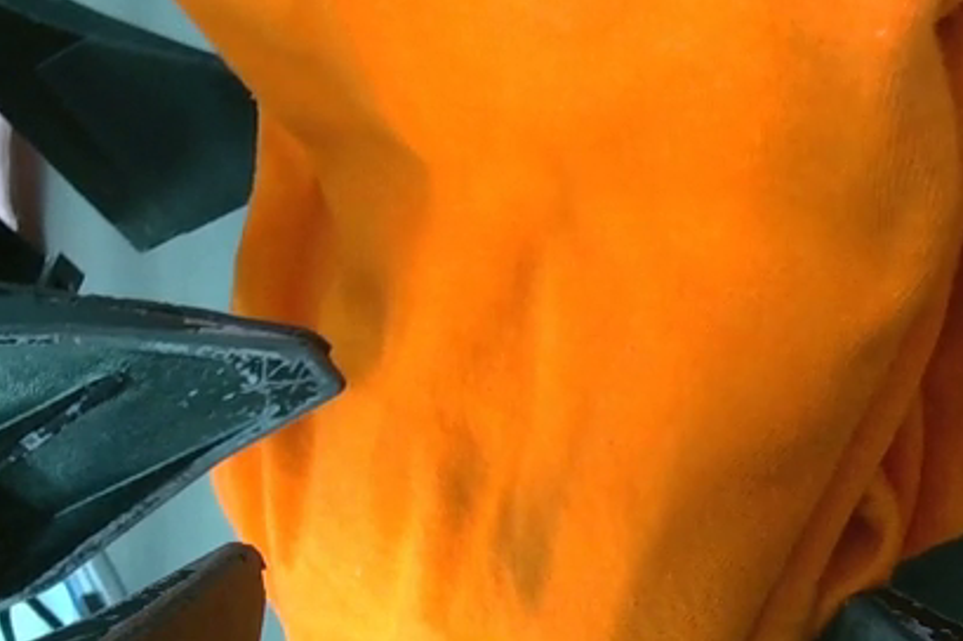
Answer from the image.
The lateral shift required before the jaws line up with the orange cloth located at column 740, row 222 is 2.5 cm right.
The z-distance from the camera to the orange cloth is 10.1 cm.
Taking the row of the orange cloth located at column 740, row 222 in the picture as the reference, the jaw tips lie below it.
